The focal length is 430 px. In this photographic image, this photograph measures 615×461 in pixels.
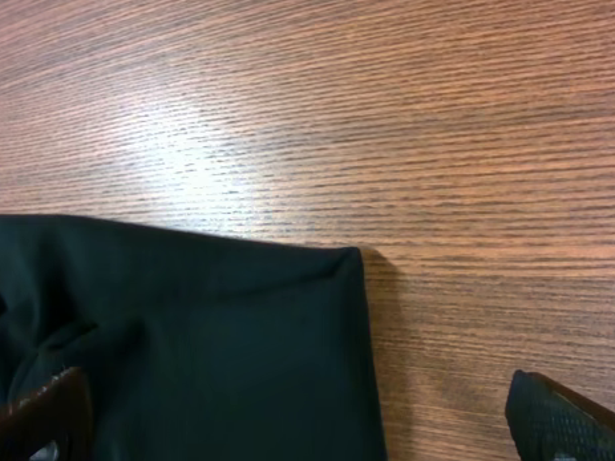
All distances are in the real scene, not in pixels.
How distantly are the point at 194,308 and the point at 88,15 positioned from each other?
0.15 m

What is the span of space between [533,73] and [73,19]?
213 mm

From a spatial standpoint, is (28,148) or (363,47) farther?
(28,148)

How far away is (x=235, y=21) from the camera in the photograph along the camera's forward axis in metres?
0.18

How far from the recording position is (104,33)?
0.685 feet

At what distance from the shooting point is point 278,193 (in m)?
0.18

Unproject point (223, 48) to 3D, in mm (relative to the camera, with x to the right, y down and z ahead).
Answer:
(-36, -78, 185)

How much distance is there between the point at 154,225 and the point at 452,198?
0.13 m

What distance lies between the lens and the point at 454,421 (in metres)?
0.15

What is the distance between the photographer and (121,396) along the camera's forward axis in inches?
7.74

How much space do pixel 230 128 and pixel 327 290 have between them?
0.264 ft

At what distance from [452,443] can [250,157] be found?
0.14 m

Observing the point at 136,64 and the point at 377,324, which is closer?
the point at 377,324

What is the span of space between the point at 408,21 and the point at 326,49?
1.27 inches

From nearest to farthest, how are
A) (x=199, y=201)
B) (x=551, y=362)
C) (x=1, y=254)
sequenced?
1. (x=551, y=362)
2. (x=199, y=201)
3. (x=1, y=254)

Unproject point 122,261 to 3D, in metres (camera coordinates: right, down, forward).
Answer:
(-0.085, 0.014, 0.199)

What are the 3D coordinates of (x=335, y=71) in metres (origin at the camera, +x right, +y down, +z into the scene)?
(0.011, -0.062, 0.167)

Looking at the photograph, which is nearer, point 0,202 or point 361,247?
point 361,247

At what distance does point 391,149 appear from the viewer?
0.526 feet

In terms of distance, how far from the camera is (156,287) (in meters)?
0.20

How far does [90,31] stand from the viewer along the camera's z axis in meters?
0.21

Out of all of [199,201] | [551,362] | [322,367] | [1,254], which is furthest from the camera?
[1,254]

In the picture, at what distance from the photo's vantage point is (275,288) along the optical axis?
0.17 meters
